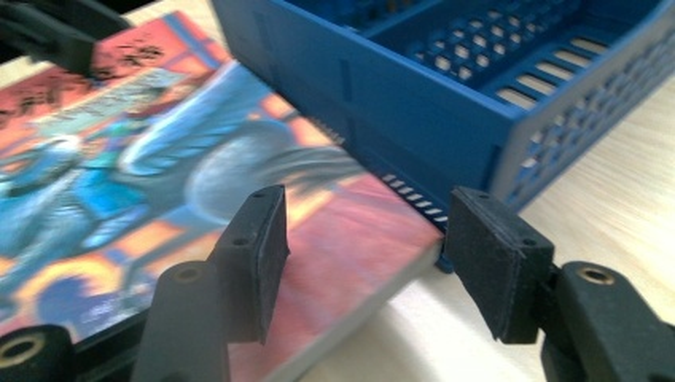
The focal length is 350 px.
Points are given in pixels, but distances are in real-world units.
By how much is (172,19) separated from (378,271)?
0.22 m

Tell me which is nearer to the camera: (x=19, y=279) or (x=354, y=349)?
(x=19, y=279)

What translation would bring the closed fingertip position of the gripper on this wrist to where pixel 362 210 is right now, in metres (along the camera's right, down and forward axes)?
(0.000, 0.001, 0.014)

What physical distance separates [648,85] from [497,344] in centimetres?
19.1

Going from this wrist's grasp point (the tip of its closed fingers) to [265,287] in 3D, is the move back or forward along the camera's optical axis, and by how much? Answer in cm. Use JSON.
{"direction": "back", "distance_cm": 3.9}

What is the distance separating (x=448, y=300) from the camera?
16.8 cm

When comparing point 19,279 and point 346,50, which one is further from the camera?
point 346,50

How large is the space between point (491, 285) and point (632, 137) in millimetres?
213

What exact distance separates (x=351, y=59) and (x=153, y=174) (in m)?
0.10

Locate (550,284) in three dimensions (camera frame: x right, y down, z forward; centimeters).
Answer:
(4.4, 1.9, 7.0)

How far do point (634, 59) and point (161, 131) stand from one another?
22.4 cm

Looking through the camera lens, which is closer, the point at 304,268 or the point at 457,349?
the point at 304,268

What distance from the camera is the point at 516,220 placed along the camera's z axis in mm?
79

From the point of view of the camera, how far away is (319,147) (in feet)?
0.46

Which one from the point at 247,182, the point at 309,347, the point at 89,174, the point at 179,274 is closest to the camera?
the point at 179,274

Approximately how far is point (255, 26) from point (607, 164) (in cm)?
23.2

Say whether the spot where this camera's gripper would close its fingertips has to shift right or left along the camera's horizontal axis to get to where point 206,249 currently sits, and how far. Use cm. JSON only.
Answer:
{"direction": "left", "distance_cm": 4.7}

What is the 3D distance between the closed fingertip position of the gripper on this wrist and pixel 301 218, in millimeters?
26

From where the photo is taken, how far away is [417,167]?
0.538 feet

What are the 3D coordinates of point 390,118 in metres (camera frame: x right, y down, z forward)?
(0.025, -0.033, 0.158)

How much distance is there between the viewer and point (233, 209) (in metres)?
0.11

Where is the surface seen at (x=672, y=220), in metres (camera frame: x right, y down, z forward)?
(0.176, 0.016, 0.180)

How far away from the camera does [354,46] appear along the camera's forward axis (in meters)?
0.15

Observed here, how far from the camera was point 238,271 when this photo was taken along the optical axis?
0.07 metres

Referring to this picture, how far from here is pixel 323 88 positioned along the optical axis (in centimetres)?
19.2

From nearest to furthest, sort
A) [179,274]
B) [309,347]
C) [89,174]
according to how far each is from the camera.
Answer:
[179,274] → [309,347] → [89,174]

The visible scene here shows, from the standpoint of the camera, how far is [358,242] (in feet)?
0.39
